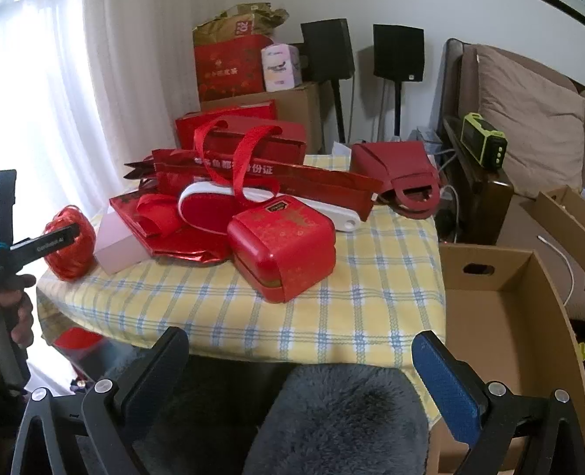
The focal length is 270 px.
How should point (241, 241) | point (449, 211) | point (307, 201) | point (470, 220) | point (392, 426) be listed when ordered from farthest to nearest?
point (449, 211), point (470, 220), point (307, 201), point (241, 241), point (392, 426)

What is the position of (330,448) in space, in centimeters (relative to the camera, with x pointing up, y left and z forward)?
(-13.2, -2.3, 13.0)

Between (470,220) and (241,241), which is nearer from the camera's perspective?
(241,241)

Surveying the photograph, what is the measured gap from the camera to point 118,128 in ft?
1.70

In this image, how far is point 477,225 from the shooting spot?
0.47 metres

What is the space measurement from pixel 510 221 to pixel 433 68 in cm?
74.5

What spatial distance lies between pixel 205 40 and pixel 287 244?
0.88m

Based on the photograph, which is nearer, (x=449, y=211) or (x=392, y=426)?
(x=392, y=426)

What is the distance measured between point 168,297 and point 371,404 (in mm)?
212

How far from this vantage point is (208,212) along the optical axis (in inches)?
10.71

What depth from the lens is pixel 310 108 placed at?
81.7 cm

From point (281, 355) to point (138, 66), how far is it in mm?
752

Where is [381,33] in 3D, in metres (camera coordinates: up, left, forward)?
(0.741, -0.309, 0.729)

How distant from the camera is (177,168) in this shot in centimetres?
27.5

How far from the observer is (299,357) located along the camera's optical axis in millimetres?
191

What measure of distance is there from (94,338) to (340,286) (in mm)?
538

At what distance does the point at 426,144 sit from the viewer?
0.85 m

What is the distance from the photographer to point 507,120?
0.60m

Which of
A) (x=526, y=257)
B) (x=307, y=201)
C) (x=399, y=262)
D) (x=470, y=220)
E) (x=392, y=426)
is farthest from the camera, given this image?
(x=470, y=220)

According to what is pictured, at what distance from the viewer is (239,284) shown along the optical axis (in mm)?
257

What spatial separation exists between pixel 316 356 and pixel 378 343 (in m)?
0.05

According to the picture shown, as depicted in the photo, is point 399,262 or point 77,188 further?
point 77,188

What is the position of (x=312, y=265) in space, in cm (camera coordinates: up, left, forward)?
(-2.4, -1.7, 22.5)
